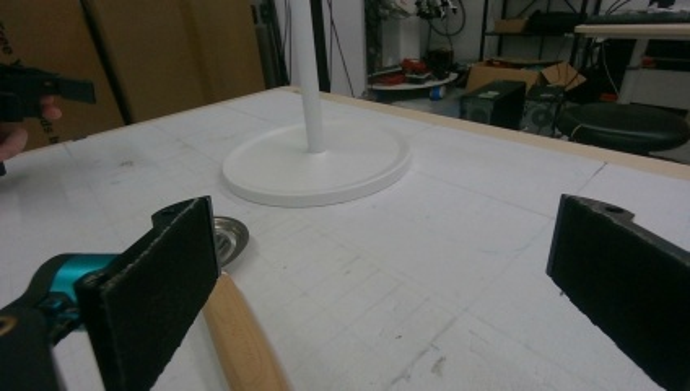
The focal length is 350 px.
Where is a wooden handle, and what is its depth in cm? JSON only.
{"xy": [253, 370], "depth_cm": 15.8}
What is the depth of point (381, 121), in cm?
49.8
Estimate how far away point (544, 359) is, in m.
0.167
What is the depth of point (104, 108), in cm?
168.3
